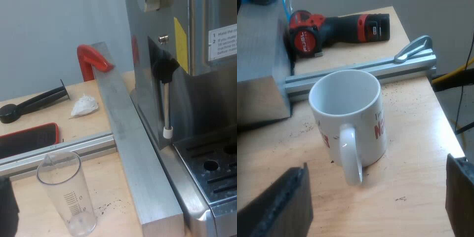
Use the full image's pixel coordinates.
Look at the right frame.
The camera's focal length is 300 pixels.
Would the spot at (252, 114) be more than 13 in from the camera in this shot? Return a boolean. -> True
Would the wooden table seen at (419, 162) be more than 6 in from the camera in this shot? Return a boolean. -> True
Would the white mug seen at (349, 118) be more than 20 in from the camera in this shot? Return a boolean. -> False
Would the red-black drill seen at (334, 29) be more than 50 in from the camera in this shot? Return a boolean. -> False
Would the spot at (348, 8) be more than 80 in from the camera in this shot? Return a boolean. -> False
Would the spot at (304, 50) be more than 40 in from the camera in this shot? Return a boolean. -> False
